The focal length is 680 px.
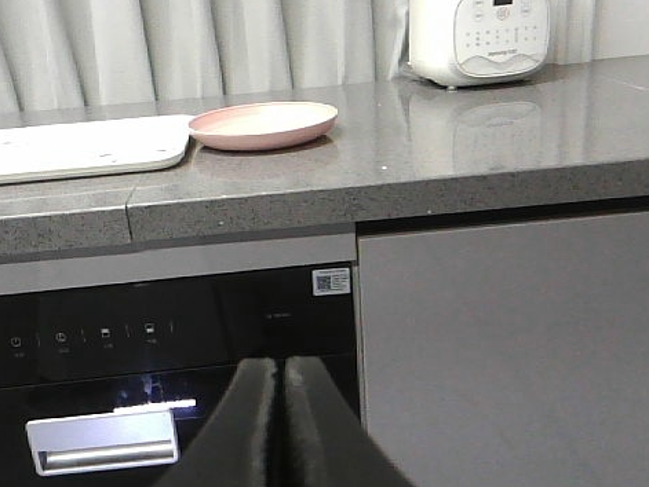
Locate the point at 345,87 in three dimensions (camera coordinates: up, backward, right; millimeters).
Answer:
(284, -1246, 37)

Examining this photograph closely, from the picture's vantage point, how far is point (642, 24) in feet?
4.242

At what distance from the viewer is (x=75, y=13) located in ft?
3.931

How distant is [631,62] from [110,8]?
0.916m

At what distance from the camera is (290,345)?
0.756m

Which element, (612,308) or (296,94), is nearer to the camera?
(612,308)

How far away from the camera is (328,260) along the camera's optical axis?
722 millimetres

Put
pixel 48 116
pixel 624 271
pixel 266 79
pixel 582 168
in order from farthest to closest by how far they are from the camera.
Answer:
pixel 266 79 → pixel 48 116 → pixel 624 271 → pixel 582 168

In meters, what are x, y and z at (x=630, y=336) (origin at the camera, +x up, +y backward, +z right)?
(-0.102, -0.782, 0.335)

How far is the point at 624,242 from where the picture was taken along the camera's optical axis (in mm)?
736

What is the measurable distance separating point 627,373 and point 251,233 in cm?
45.5

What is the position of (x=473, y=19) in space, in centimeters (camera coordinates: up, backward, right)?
(33.7, -105.0, 22.3)

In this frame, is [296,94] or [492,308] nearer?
[492,308]

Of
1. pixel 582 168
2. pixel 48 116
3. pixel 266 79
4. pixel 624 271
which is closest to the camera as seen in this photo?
pixel 582 168

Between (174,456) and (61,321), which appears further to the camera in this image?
(174,456)

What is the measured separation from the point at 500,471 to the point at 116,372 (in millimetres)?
468

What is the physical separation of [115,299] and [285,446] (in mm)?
645

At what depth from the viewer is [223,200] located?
670 millimetres

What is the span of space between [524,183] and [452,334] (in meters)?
0.184

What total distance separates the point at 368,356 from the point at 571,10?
833 millimetres

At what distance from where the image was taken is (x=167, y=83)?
125.8cm

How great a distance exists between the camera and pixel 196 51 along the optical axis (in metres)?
1.233

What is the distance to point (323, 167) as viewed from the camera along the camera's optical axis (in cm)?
74.7
